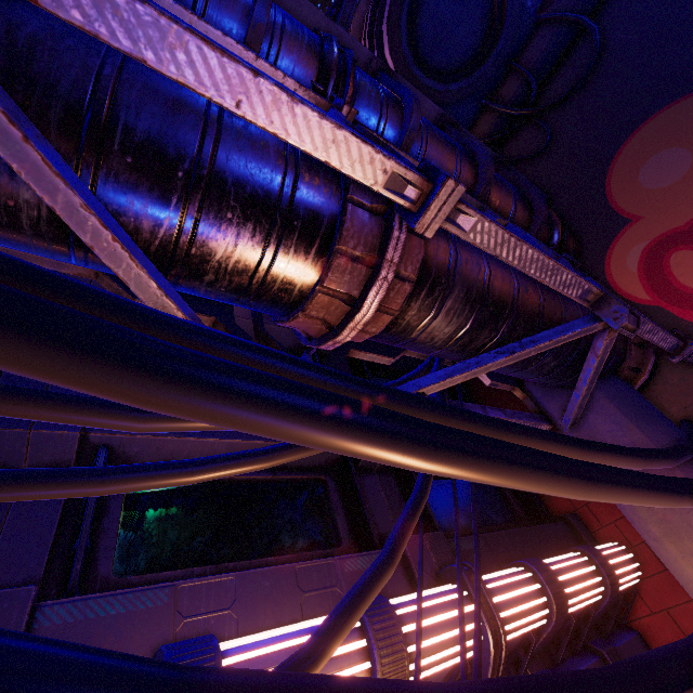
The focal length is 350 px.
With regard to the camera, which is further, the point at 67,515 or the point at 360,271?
the point at 67,515

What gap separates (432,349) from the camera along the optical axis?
3.59 meters

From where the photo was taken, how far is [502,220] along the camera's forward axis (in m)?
4.57

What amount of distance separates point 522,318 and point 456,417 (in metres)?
2.30

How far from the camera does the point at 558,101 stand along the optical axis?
7.50 m

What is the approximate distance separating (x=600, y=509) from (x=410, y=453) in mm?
9076

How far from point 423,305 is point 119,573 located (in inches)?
173

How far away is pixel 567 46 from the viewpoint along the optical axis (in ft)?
26.7

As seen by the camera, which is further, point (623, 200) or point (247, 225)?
point (623, 200)

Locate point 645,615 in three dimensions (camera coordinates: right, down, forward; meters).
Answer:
(5.81, 5.22, 6.73)

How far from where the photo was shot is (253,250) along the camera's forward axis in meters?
2.20

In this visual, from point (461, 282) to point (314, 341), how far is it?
1.41 m

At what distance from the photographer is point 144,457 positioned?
4.55 meters

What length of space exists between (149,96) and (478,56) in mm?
8187

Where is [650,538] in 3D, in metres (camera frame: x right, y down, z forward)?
(3.72, 2.36, 4.25)

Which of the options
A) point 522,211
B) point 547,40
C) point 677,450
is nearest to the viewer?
point 677,450

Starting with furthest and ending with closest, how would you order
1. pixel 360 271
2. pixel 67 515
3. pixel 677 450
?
1. pixel 67 515
2. pixel 677 450
3. pixel 360 271

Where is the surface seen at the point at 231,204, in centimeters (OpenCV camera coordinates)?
(-68, -84, 203)

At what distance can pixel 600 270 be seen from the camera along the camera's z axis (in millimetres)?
6703

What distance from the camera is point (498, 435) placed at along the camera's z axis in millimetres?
1963

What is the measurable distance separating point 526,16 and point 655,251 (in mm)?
6854

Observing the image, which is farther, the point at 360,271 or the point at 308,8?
the point at 308,8

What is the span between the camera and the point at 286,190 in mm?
2186
